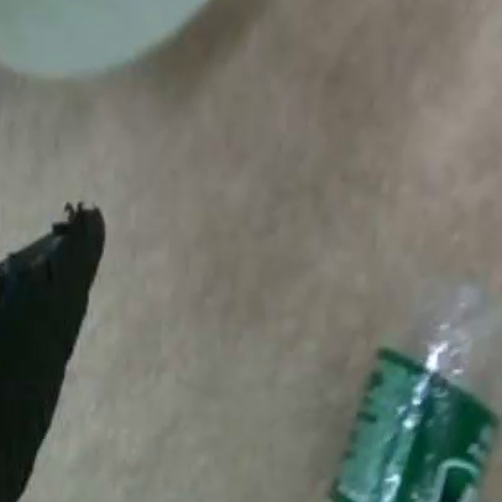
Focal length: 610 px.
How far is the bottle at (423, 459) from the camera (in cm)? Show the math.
Real span ≈ 5.4 cm
Edges: (350, 440), (481, 474)
Span in pixels = √((481 − 350)² + (474 − 440)²) = 135 px
Distance from the camera = focal length × real span / span in pixels = 610 × 5.4 / 135 = 24.4 cm
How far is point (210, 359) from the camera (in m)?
0.330
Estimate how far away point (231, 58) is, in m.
0.386
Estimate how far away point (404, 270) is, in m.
0.327
